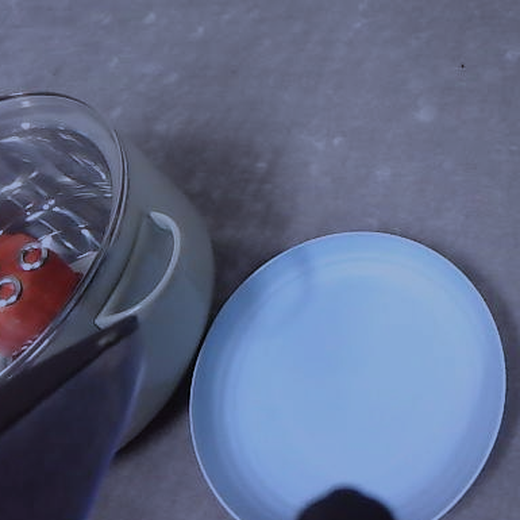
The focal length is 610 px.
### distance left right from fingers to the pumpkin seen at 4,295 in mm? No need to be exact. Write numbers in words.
Left: two hundred six millimetres

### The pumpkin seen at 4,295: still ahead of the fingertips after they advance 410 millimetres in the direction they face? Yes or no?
No

